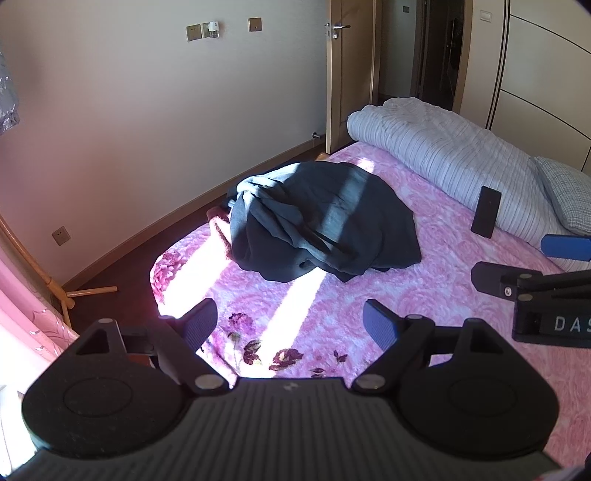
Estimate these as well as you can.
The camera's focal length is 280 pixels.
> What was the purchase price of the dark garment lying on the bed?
The price of the garment cannot be determined from the photo.
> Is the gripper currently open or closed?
The gripper is open, with a wide gap between its two jaws.
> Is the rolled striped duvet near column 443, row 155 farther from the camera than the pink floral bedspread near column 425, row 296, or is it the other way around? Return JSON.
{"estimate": "rolled striped duvet"}
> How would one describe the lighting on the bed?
Mostly shaded, with bright sunlit streaks.
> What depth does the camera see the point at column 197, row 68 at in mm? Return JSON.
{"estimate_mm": 1189}
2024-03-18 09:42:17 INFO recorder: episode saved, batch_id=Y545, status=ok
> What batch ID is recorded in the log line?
Y545
